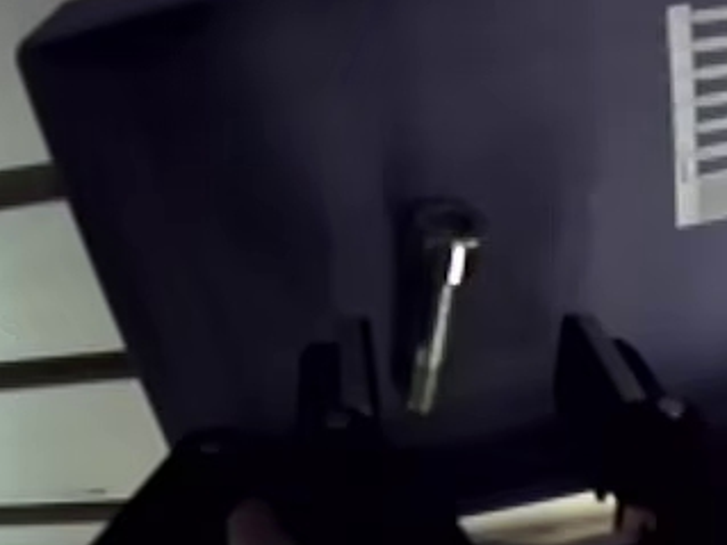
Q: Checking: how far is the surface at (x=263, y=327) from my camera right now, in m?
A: 0.191 m
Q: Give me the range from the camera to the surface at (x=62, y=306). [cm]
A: 19.5 cm
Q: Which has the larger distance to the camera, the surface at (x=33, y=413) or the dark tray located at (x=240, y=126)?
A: the surface at (x=33, y=413)
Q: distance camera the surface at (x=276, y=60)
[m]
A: 0.161 m
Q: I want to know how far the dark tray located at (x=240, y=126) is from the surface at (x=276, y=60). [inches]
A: 0.6 in
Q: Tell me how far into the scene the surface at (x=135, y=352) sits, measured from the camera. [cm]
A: 16.5 cm
